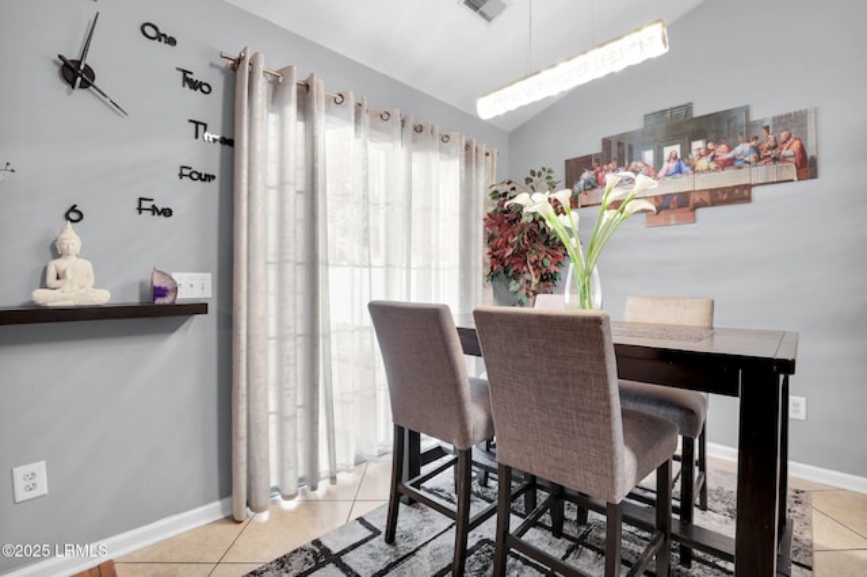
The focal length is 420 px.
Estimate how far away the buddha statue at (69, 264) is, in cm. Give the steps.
Endpoints: (69, 221), (69, 306)
True size ≈ 30.1 cm
Size in pixels = 306 - 221 = 85 px
Depth = focal length × true size / size in pixels = 420 × 30.1 / 85 = 148.7 cm
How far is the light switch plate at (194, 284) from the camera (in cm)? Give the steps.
Endpoints: (171, 276), (212, 276)
True size ≈ 17.9 cm
Size in pixels = 212 - 171 = 41 px
Depth = focal length × true size / size in pixels = 420 × 17.9 / 41 = 183.4 cm
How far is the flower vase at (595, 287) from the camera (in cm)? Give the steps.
Endpoints: (571, 263), (571, 307)
True size ≈ 18.5 cm
Size in pixels = 307 - 263 = 44 px
Depth = focal length × true size / size in pixels = 420 × 18.5 / 44 = 176.6 cm
